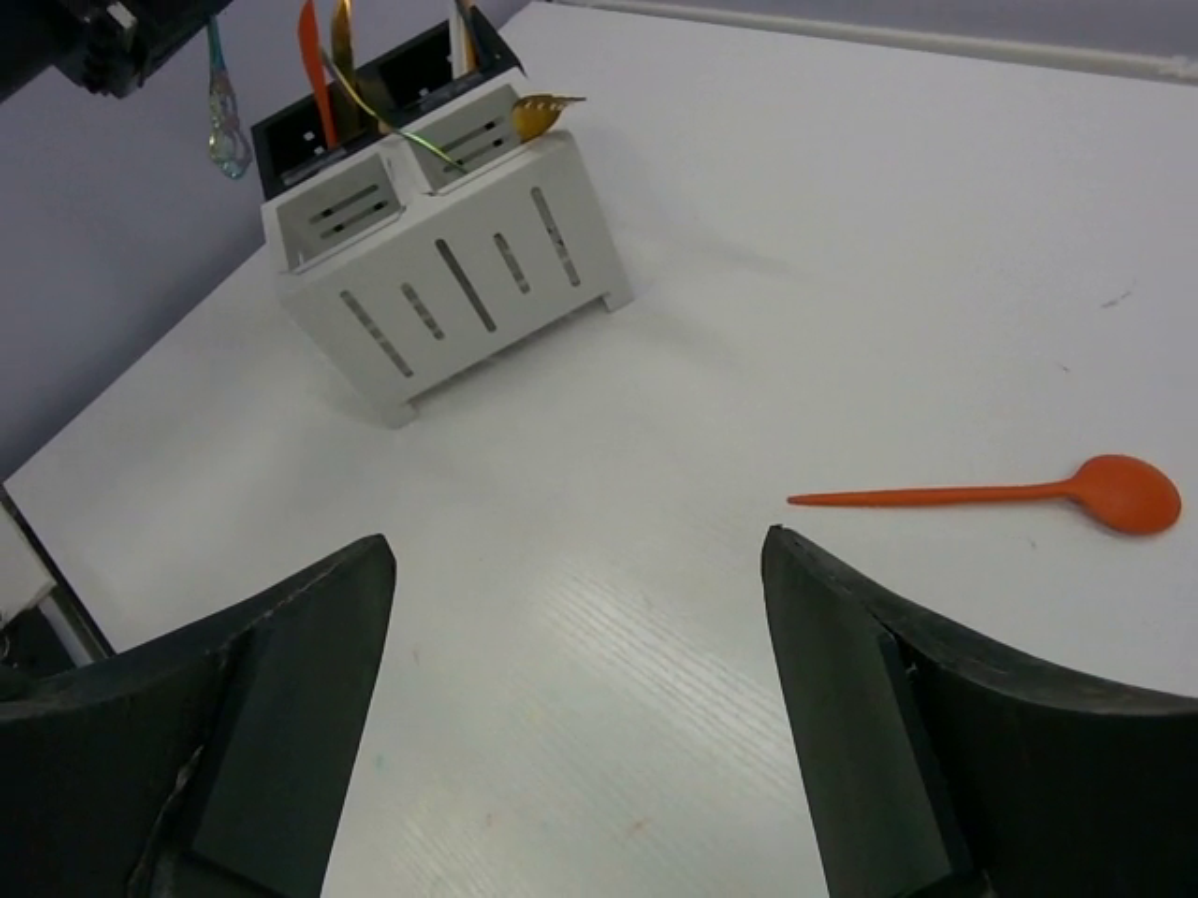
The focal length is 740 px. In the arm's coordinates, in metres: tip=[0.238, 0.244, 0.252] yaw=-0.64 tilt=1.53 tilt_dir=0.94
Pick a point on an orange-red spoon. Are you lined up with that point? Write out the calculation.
Orange-red spoon: pixel (1120, 491)
Spot straight below the gripper: (745, 800)
Offset right in the picture ≈ 0.190 m
Offset up in the picture ≈ 0.114 m
Picture right, in the arm's axes = (cos(yaw), sin(yaw)) = (cos(-0.64), sin(-0.64)) = (0.802, -0.597)
Picture up, in the arm's axes = (-sin(yaw), cos(yaw)) = (0.597, 0.802)
Move = offset right × picture right + offset up × picture up = 0.190 × (0.802, -0.597) + 0.114 × (0.597, 0.802) = (0.220, -0.022) m
Target = tip + move = (0.238, 0.244) + (0.220, -0.022) = (0.458, 0.222) m
Length of the move = √(0.220² + (-0.022)²) = 0.221 m
Lined up (within 0.02 m)? 0.221 ≥ 0.02, so no
